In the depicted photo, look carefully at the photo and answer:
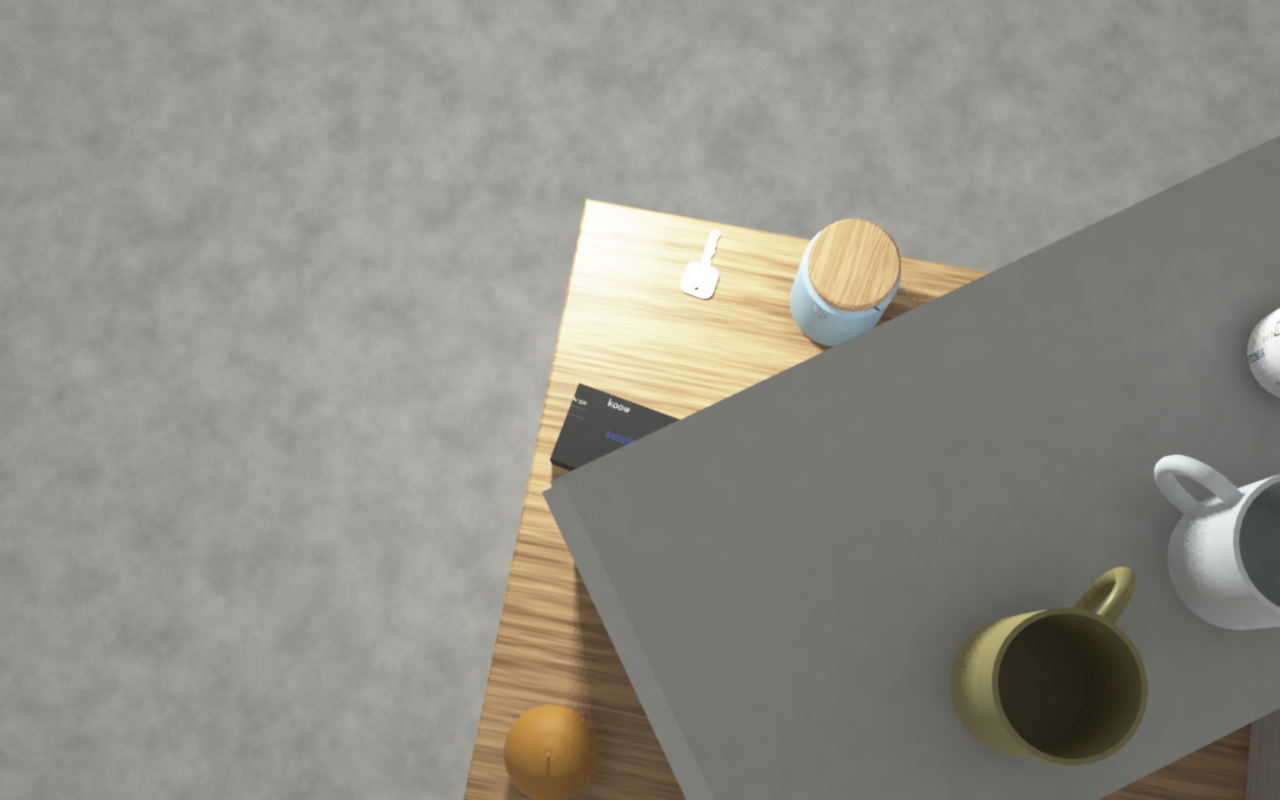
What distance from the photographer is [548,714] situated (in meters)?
1.215

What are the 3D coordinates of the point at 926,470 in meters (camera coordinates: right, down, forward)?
(0.161, 0.039, 0.886)

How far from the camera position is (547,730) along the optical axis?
47.38 inches

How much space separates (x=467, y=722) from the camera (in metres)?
2.089

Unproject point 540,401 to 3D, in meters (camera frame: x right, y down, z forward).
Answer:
(-0.136, 0.002, 2.166)

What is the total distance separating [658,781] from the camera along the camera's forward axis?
4.132 ft

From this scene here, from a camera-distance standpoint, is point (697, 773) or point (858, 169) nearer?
point (697, 773)

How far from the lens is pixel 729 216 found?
7.258 ft

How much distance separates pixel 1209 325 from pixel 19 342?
174.4cm

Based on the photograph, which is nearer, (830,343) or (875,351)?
(875,351)

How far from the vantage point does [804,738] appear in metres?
0.859

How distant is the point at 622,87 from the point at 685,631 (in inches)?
58.73

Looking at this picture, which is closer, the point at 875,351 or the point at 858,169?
the point at 875,351

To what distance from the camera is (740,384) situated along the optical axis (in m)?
1.317

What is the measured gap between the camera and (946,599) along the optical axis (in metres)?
0.873

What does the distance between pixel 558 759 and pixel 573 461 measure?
23.7cm

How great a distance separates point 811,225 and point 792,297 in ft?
3.050

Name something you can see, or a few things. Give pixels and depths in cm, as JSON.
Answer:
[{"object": "jar", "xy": [845, 281], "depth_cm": 119.9}, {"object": "mug", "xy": [1055, 679], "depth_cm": 86.1}]
